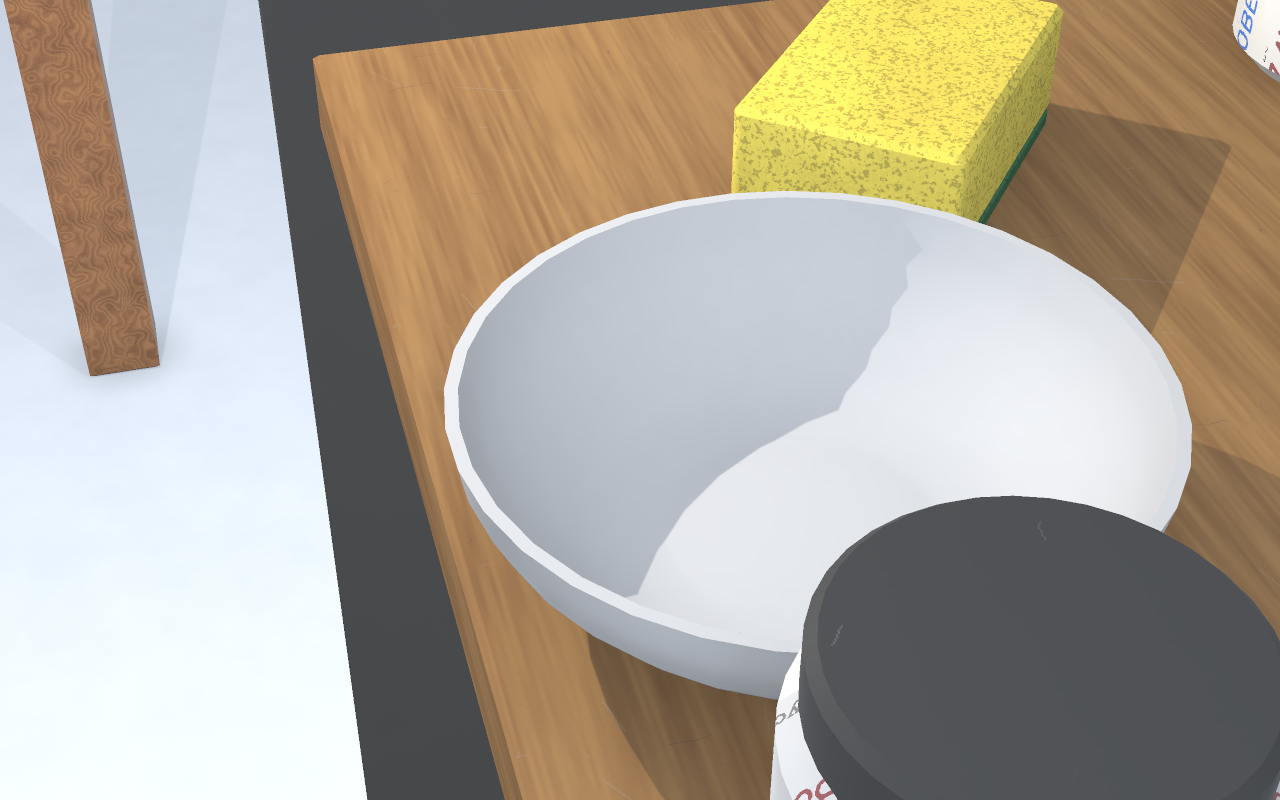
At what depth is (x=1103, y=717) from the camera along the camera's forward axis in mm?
250

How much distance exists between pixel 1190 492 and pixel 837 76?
15.6 centimetres

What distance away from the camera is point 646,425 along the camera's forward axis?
0.443 meters

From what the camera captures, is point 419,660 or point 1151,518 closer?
point 1151,518

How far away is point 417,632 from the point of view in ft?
2.986

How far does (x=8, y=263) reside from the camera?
1.783 meters

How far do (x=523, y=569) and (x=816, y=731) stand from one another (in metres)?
0.113

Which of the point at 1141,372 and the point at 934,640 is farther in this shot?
the point at 1141,372

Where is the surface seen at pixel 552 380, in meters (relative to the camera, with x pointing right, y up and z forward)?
(-0.021, 0.005, 0.433)

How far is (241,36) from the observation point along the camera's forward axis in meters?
2.160

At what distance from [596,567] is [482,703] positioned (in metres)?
0.042

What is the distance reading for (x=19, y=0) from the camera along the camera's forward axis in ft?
4.635

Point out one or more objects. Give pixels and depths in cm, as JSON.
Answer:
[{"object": "sponge", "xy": [903, 103], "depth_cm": 50.0}]

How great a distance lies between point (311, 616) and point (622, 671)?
3.451 ft

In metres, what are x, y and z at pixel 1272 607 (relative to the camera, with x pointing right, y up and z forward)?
(0.140, -0.046, 0.405)

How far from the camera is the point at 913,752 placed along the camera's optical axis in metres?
0.245

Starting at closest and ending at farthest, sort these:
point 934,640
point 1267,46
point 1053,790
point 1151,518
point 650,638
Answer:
1. point 1053,790
2. point 934,640
3. point 650,638
4. point 1151,518
5. point 1267,46

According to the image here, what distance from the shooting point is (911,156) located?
48.3cm
